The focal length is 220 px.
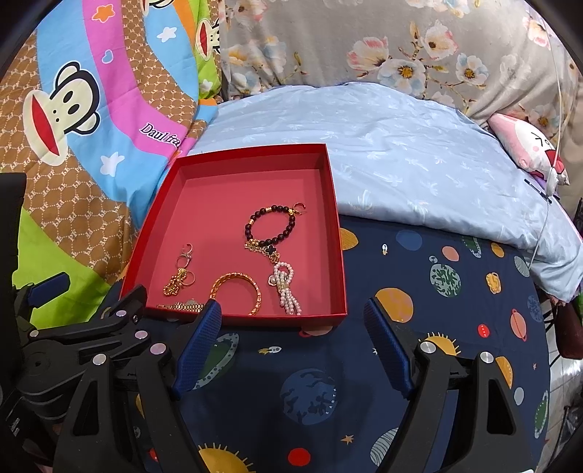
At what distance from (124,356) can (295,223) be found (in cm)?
24.4

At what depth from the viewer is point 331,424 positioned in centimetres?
15.0

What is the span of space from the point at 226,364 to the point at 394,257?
23.6 centimetres

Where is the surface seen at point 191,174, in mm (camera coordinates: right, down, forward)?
(-172, -119, 344)

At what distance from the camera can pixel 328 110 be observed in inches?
25.11

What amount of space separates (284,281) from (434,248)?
0.224 metres

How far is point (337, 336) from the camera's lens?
0.210 meters

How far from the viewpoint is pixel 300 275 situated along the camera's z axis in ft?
0.825

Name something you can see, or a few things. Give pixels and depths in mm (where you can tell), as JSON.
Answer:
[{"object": "shallow red box", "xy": [336, 233], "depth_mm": 230}, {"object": "pale blue quilt", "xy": [400, 145], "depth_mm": 449}, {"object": "pink plush toy", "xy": [528, 149]}, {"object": "dark blue planet-print cloth", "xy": [437, 291], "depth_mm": 235}, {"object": "gold watch", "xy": [180, 305]}, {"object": "dark bead bracelet", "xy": [271, 224]}]

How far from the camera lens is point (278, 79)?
0.838 metres

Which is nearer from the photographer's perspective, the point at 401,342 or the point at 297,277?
the point at 401,342

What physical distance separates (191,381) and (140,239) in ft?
0.778

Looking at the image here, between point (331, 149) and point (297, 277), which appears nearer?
point (297, 277)

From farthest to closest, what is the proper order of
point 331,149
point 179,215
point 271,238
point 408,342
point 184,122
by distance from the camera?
1. point 184,122
2. point 331,149
3. point 179,215
4. point 271,238
5. point 408,342

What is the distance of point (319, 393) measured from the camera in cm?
17.0

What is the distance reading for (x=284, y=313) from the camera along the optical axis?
8.99 inches

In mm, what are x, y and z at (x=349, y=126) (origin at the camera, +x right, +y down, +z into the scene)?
(147, -309, 519)

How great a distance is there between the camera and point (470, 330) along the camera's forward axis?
19.2 cm
